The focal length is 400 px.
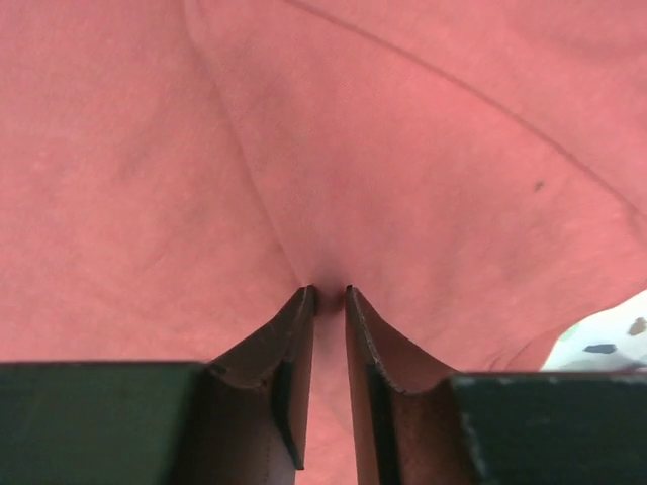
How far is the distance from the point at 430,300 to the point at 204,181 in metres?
0.111

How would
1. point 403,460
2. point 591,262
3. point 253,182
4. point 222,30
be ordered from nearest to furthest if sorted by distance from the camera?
point 403,460, point 222,30, point 253,182, point 591,262

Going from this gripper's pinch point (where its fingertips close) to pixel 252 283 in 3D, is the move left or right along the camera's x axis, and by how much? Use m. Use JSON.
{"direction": "left", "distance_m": 0.034}

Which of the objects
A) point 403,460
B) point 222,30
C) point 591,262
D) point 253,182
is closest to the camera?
point 403,460

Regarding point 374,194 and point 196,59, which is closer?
point 196,59

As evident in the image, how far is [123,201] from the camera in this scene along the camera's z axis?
157 mm

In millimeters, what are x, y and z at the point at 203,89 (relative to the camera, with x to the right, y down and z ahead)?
(-45, -57, 140)

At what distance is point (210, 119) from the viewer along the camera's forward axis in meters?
0.145

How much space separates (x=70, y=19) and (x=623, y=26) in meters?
0.188

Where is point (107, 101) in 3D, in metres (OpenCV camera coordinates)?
(-0.080, -0.053, 0.140)

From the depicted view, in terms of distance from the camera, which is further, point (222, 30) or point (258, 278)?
point (258, 278)

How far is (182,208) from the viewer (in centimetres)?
15.9

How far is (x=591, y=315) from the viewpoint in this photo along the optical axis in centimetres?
19.2

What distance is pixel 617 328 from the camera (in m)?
0.196

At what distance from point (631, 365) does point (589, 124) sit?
13.5 cm

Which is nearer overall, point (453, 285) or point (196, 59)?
point (196, 59)

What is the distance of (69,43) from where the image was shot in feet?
0.433

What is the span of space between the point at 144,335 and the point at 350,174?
122mm

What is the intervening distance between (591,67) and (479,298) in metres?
0.101

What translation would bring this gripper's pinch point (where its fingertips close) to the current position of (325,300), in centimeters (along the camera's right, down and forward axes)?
(-0.2, 0.5, 2.9)

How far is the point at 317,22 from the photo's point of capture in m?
0.133

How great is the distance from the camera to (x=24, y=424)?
0.101ft

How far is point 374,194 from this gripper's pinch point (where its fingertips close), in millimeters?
45

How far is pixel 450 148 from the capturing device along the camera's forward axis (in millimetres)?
153

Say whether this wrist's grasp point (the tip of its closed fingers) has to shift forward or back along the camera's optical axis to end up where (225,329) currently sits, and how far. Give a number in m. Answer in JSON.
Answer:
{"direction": "forward", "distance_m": 0.036}

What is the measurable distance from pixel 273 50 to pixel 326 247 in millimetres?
77

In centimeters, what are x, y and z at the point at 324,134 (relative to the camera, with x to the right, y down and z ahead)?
(-0.3, -4.3, 14.9)
